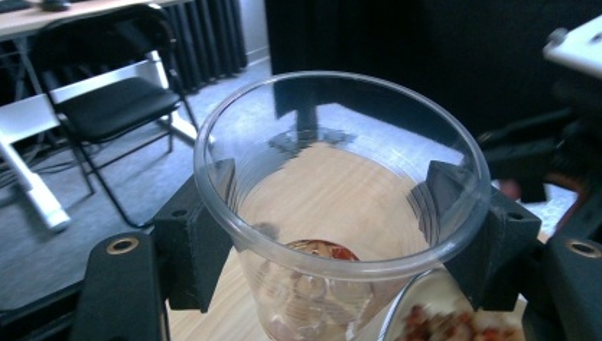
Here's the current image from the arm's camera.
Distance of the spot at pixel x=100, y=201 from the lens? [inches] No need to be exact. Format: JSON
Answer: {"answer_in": 56}
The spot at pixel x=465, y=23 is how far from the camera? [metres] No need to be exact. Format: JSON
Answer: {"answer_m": 1.08}
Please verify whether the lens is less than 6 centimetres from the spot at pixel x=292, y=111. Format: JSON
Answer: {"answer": false}
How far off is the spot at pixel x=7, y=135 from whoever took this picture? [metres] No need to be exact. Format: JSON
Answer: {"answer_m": 1.36}
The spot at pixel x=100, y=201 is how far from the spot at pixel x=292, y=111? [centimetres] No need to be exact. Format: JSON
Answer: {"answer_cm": 159}
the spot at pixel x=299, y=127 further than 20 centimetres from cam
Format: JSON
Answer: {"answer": false}
